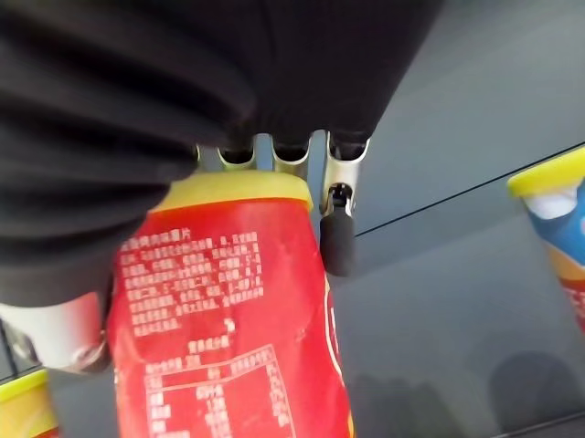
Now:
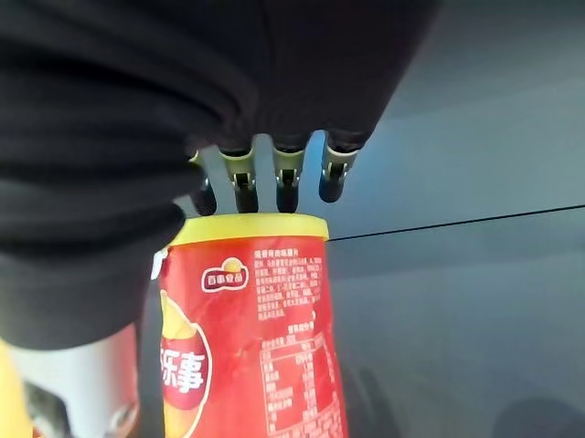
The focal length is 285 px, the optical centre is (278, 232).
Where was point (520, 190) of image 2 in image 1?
[468, 171]
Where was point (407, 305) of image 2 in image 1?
[397, 303]
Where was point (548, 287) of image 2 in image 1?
[518, 254]
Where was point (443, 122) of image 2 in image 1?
[382, 125]
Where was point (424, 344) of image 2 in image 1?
[423, 335]
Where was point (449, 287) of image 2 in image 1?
[430, 277]
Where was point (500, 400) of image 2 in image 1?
[505, 368]
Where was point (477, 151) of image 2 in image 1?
[420, 144]
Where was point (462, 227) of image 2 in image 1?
[426, 218]
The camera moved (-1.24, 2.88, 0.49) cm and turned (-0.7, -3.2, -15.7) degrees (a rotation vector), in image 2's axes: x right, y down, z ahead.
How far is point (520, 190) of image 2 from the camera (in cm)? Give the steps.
In image 1: (468, 171)
Lens distortion: small
Without the rotation = (468, 171) rotated by (0.7, 3.2, 15.7) degrees = (503, 223)
Shift in y = 223 − 190 = 33 px
Pixels from centre = 223 − 232 = -9 px
Depth = (focal length × move down − pixels from centre × move ahead) ÷ shift = (285 × 2.88 − (-9) × 0.49) ÷ 33 = (820.8 − (-4.41)) ÷ 33 = 825.21 ÷ 33 = 25.0 cm
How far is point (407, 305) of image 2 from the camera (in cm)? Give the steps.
In image 1: (397, 303)
Lens distortion: small
Without the rotation = (397, 303) rotated by (0.7, 3.2, 15.7) degrees = (392, 333)
Shift in y = 333 − 305 = 28 px
Pixels from centre = 333 − 232 = 101 px
Depth = (focal length × move down − pixels from centre × move ahead) ÷ shift = (285 × 2.88 − 101 × 0.49) ÷ 28 = (820.8 − 49.49) ÷ 28 = 771.31 ÷ 28 = 27.5 cm
